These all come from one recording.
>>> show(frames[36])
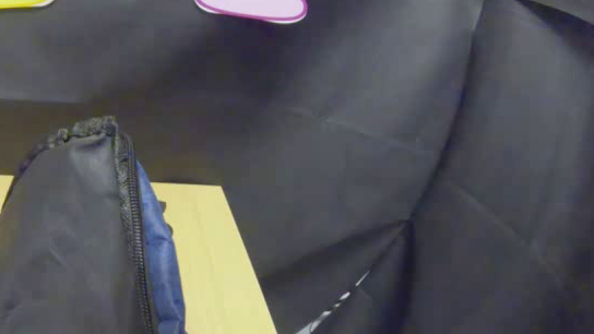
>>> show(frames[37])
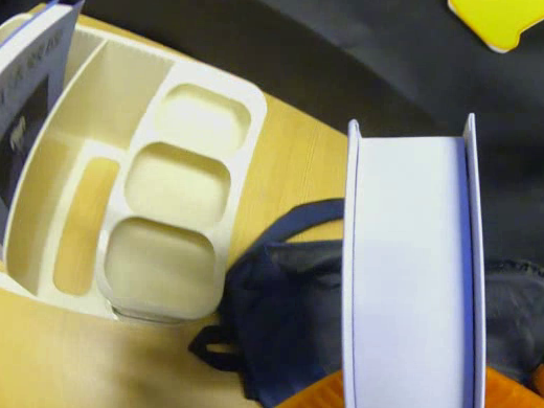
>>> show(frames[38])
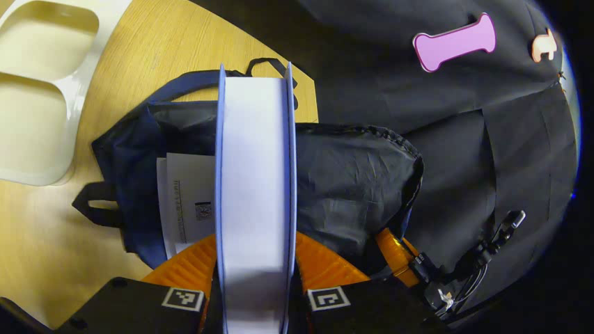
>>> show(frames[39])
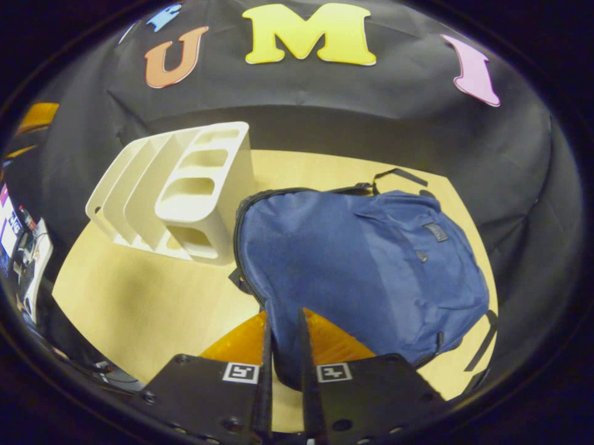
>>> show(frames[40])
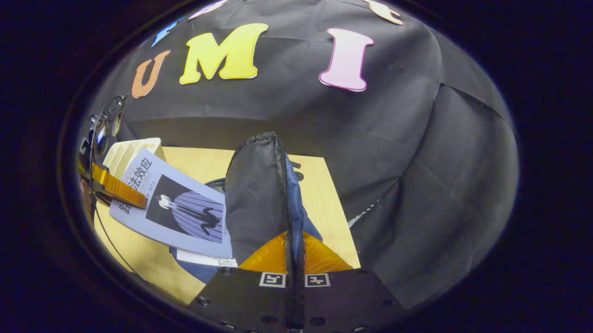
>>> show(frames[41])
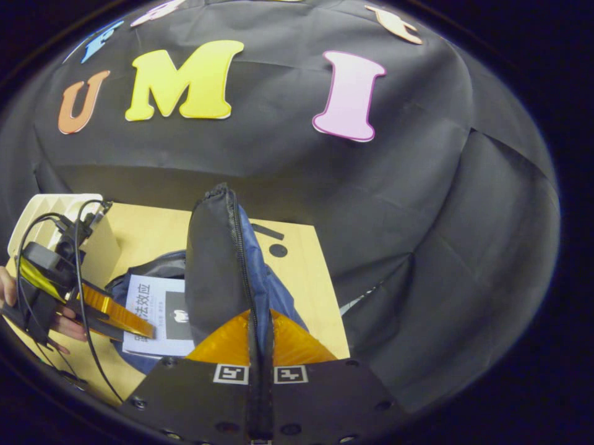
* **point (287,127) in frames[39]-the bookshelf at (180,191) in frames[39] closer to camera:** the bookshelf at (180,191) in frames[39]
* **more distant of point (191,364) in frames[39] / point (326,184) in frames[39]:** point (326,184) in frames[39]
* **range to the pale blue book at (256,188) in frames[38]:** 11 cm
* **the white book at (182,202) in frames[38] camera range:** 24 cm
